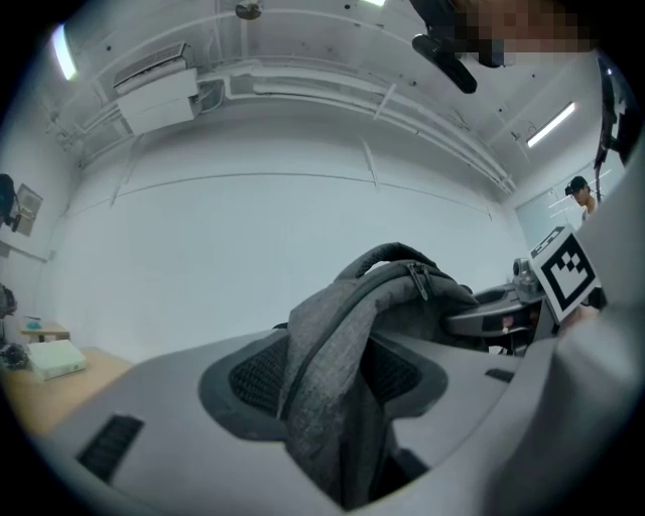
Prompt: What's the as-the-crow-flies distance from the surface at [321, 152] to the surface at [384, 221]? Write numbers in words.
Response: Thirty-two inches.

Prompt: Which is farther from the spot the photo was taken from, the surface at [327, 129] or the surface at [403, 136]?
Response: The surface at [403, 136].

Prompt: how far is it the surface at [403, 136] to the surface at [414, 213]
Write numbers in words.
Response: Fifty-six inches.

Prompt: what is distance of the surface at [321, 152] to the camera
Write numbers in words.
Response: Forty-six inches.

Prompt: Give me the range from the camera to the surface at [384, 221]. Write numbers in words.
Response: Forty-three inches.

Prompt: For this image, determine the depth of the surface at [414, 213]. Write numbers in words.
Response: Forty-seven inches.

